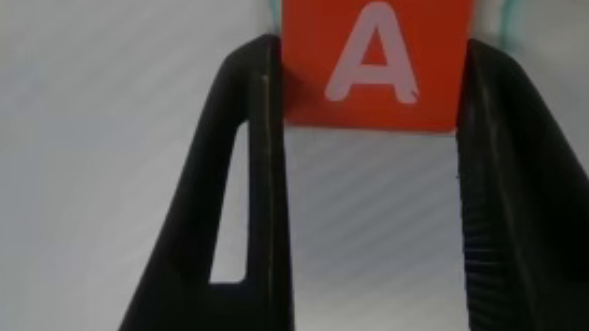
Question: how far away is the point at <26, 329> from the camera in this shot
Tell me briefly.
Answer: Approximately 0.173 m.

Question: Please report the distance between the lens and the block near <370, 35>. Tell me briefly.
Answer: About 0.110 m from the camera.

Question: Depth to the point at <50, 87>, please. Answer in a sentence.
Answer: It's about 0.134 m away.

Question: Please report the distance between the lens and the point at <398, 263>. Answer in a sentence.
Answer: It's 0.154 m away.

